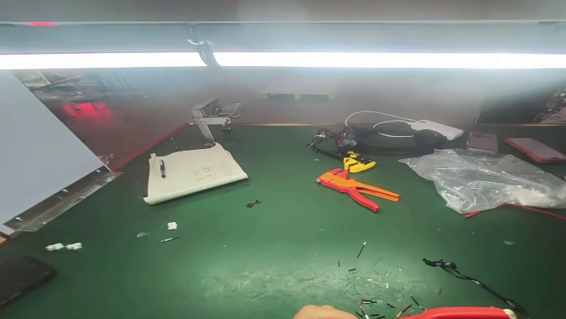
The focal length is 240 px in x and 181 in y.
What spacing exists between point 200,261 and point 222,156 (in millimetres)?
377

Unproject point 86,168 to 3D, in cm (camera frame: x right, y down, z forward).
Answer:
(-40.2, 3.6, 63.3)

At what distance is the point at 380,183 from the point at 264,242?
277mm

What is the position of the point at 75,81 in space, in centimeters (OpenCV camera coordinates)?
(-341.8, -168.5, 552.4)

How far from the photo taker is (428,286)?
25.1 cm

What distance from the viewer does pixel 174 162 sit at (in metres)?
0.70

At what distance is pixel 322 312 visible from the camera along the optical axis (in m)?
0.12

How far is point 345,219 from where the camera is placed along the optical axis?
40.1 centimetres

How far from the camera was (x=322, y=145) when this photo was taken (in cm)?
70.7

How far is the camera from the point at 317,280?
29.4 cm

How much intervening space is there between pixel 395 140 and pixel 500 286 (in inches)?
20.04

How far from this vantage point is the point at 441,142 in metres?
0.58

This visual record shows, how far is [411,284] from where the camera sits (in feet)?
0.85

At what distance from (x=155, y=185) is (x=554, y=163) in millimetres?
958

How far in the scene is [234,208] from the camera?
0.48m

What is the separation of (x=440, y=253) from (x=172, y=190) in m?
0.52

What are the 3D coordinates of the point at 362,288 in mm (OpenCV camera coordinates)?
(99, 220, 269)
